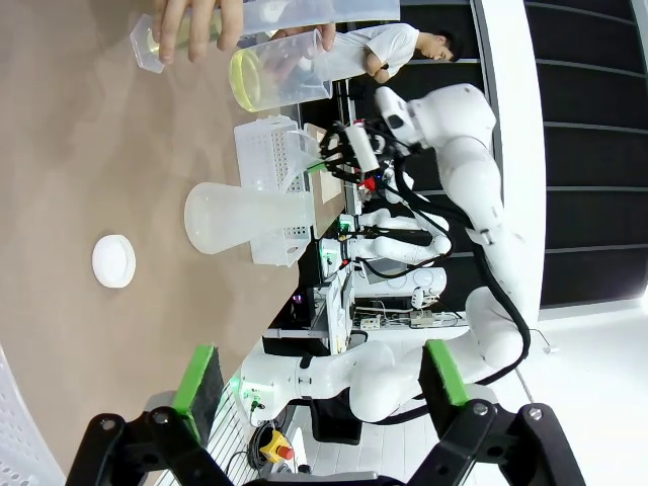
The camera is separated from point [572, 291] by four hundred forty-one centimetres.
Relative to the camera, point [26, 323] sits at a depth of twenty-two centimetres.
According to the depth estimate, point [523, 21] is three hundred forty centimetres from the camera.
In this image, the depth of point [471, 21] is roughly three hundred sixty-two centimetres.
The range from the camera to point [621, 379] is three hundred three centimetres.
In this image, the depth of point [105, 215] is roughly thirty-two centimetres.
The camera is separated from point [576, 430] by two hundred sixty-two centimetres.
